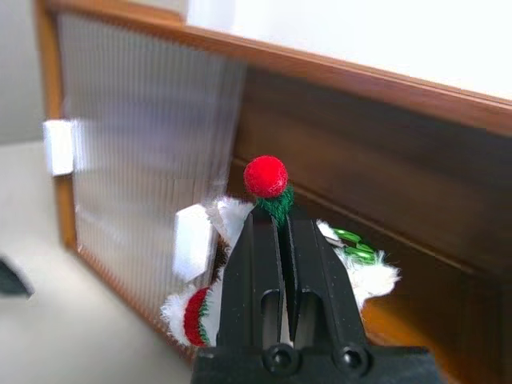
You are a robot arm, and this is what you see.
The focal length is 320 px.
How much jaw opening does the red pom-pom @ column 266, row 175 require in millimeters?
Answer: About 13 mm
